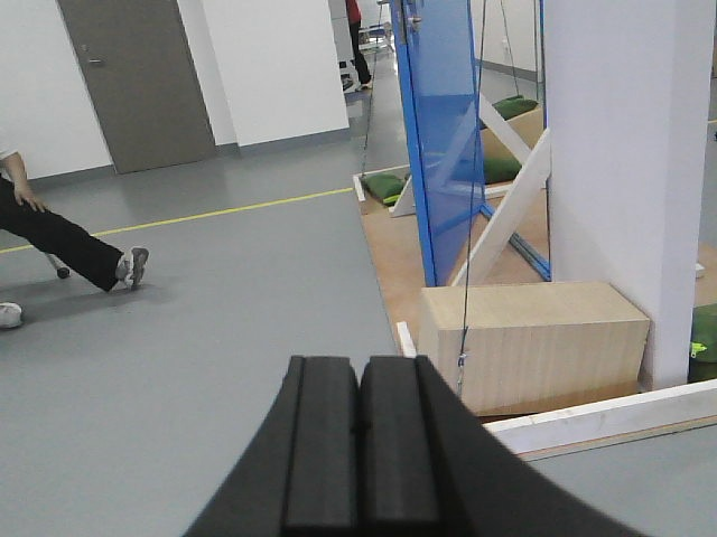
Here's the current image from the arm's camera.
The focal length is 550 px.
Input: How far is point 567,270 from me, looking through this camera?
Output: 173 centimeters
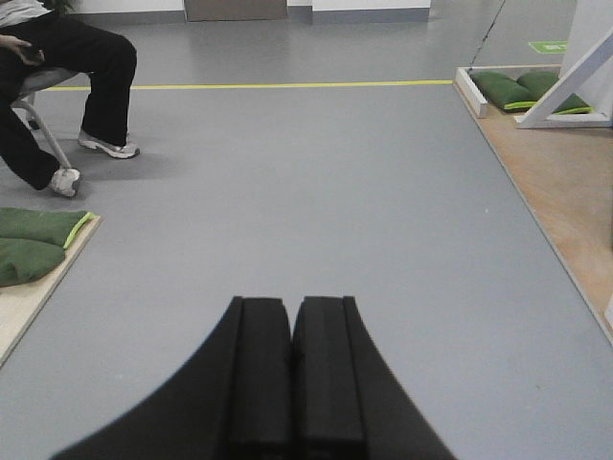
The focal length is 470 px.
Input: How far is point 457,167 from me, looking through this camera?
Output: 194 centimeters
